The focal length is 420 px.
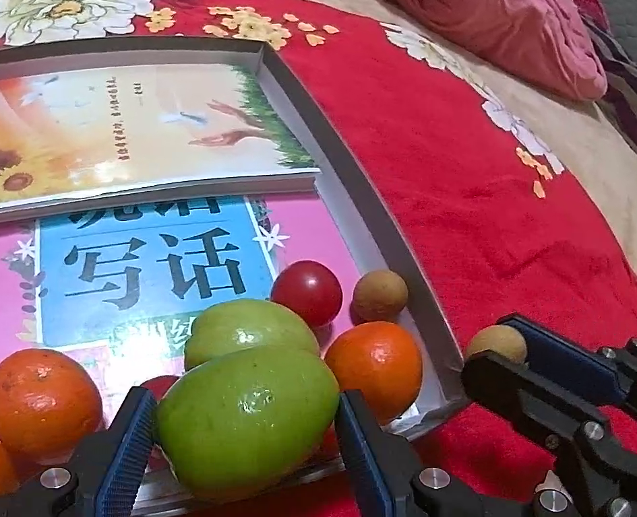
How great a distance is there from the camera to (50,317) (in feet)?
0.49

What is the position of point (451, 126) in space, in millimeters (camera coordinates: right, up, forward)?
(124, 120, 356)

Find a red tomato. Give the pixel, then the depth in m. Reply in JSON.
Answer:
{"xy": [307, 291], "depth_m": 0.174}

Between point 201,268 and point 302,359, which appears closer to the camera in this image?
point 302,359

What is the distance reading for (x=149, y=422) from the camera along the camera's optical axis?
0.325 ft

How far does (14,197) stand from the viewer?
16.2 cm

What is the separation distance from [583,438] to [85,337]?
18.3cm

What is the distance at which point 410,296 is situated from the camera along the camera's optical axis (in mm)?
203

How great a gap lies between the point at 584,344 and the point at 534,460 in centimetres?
11.7

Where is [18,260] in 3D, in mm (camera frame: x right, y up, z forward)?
(-138, 2, 156)

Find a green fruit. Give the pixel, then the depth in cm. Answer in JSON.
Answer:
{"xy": [248, 425], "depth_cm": 9.2}

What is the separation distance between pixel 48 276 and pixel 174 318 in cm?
6.3

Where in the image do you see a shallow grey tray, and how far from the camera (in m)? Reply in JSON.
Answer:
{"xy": [365, 180], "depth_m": 0.230}

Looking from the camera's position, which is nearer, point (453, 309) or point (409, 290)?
point (409, 290)

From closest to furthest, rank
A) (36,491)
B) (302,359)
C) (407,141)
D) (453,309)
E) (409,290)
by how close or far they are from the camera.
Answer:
(36,491)
(302,359)
(409,290)
(453,309)
(407,141)

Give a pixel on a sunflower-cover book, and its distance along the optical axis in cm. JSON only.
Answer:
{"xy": [131, 138], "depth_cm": 21.6}

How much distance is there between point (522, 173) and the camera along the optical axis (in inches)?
13.88

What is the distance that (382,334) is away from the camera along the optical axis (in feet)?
0.52

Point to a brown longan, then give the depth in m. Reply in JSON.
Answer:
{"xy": [379, 293], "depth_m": 0.193}

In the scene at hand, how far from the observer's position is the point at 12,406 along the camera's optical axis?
9.6 cm

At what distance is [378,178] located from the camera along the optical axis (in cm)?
27.6

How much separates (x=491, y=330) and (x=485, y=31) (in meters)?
0.63
